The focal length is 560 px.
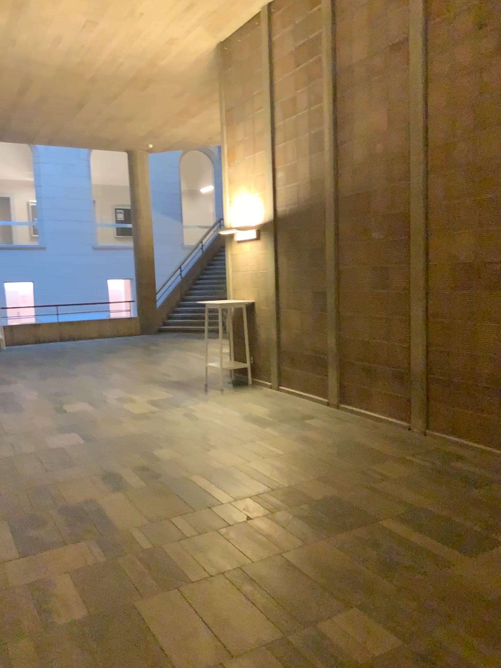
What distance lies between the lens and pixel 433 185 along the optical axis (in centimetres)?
484

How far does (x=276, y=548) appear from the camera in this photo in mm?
3098

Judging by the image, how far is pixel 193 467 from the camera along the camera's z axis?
440 cm

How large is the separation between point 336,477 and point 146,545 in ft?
5.12

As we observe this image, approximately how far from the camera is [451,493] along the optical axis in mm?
3771

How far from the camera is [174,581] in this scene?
9.11 feet

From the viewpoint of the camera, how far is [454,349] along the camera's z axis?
4738 mm

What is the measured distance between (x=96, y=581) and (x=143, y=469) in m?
1.57

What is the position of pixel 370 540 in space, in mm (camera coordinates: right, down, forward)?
(687, 1210, 3148)

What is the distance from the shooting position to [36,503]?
3.78 metres

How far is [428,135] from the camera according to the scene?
16.0 feet

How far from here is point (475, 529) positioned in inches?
128

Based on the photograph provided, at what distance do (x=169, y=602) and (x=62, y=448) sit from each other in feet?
8.55

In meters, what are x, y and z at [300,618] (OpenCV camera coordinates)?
(0.22, 1.29, 2.46)

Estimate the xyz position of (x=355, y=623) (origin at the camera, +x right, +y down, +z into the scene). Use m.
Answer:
(0.46, 1.29, 2.41)

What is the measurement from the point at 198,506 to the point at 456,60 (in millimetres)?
4020
